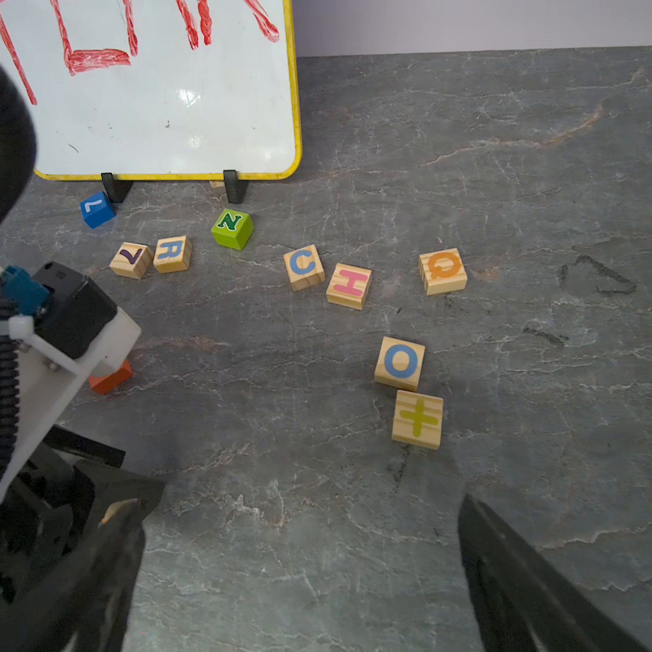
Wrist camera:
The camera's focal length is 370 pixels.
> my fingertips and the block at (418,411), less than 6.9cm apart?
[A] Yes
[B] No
B
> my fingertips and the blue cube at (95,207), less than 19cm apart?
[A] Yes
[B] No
B
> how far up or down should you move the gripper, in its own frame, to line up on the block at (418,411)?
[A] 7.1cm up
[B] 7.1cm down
B
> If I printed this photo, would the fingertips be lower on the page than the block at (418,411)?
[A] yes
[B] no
A
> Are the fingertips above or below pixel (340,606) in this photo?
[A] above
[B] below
A
